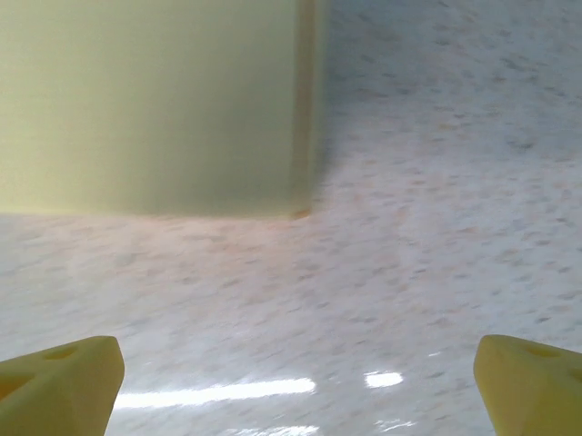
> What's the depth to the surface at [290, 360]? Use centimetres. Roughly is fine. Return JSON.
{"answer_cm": 18}
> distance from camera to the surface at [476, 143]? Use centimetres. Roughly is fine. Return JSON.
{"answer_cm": 16}
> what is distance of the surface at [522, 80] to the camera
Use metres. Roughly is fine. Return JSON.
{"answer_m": 0.16}
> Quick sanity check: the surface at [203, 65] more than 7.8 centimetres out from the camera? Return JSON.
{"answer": true}
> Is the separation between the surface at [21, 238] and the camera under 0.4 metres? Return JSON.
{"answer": true}
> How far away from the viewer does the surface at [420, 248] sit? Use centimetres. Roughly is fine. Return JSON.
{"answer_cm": 17}
